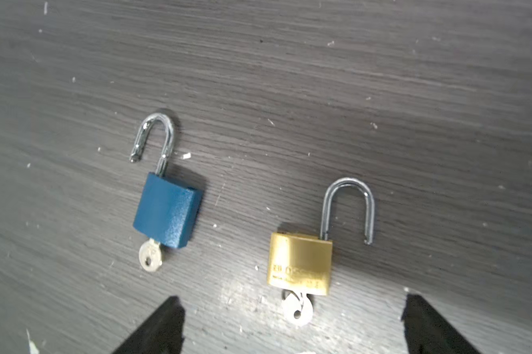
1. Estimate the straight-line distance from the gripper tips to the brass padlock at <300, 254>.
approximately 5.3 centimeters
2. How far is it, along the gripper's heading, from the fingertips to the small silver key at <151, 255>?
approximately 6.5 centimeters
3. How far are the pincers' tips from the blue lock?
approximately 10.4 centimeters
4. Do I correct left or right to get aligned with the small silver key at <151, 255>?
left
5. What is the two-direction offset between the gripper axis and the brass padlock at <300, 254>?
right: 0.4 centimeters and down: 2.3 centimeters
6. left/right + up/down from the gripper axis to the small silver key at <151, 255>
left: 8.9 centimeters and down: 4.1 centimeters
